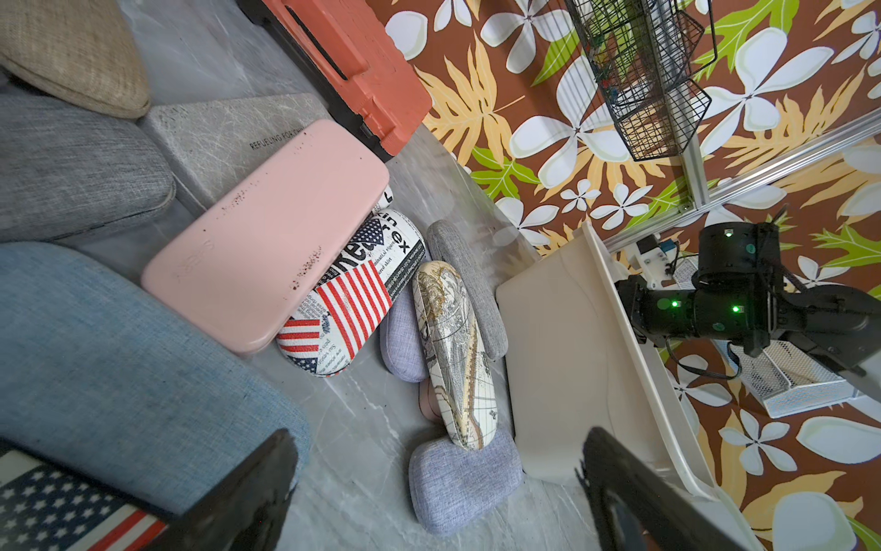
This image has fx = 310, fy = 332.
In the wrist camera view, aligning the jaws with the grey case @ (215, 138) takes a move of 14.9 cm left and 6.9 cm up.
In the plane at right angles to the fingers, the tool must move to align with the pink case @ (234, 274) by 11.3 cm left and 1.0 cm up.
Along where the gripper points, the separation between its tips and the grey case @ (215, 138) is 15.9 cm.
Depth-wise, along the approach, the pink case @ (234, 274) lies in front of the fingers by 8.9 cm.
